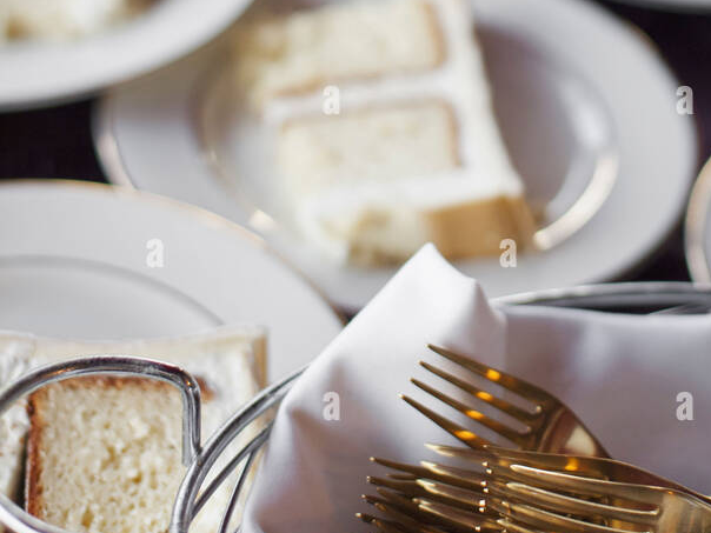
**Question:** Measure the slice of cake at pixel x=385, y=125 to the fork tine at pixel x=575, y=501, straight line.
**Answer:** approximately 201 millimetres

**Question:** Which is at less depth: the dessert fork at pixel x=523, y=411 or the white plate at pixel x=539, y=99?
**Answer:** the dessert fork

**Question:** What depth would a depth sensor at the camera report for the slice of cake at pixel x=385, y=125?
**Answer:** approximately 665 millimetres

**Question:** Guess how far the fork tine at pixel x=575, y=501 is from the lens.
**Answer:** approximately 485 millimetres

